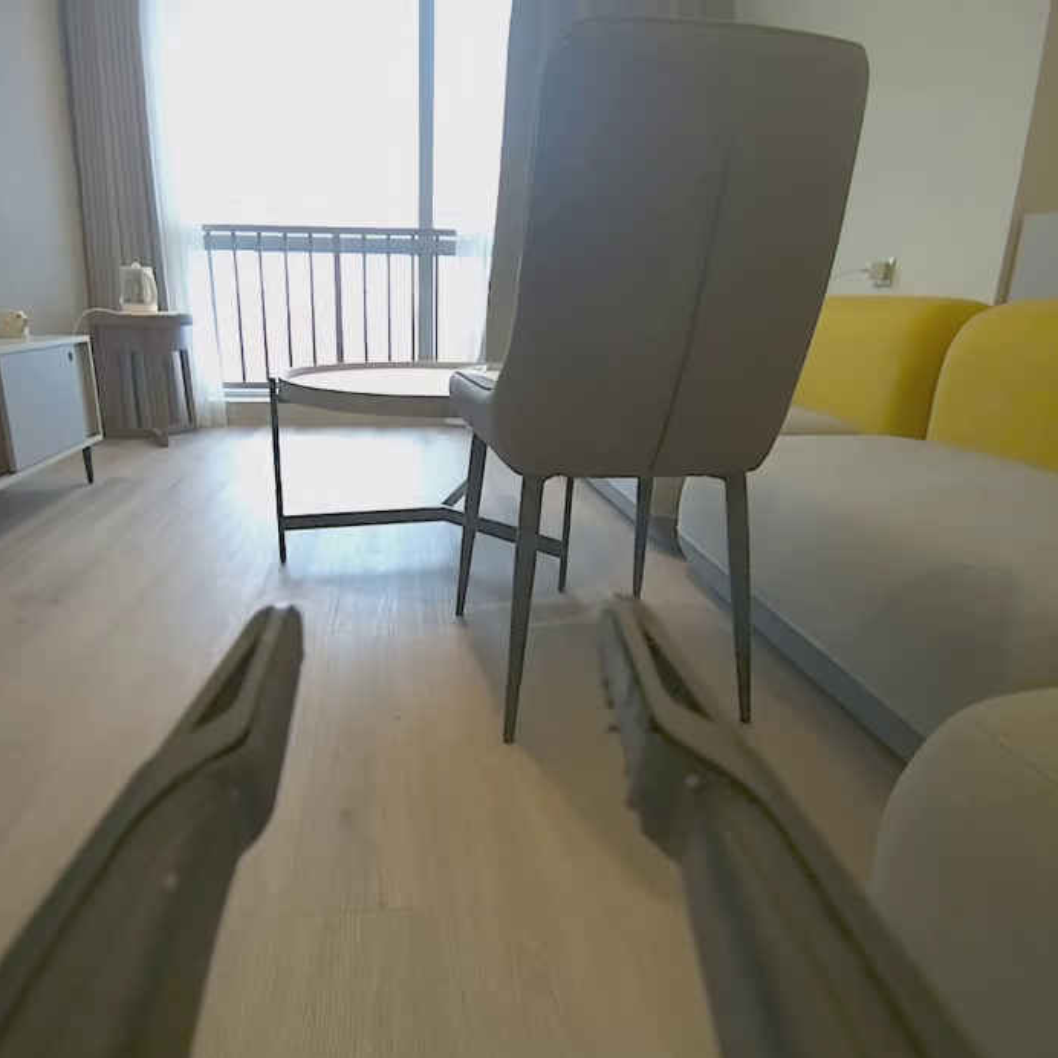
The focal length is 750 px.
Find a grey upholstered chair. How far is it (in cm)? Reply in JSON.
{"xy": [675, 230], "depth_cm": 90.2}
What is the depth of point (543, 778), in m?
1.06
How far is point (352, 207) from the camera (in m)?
3.86
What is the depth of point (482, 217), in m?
3.81
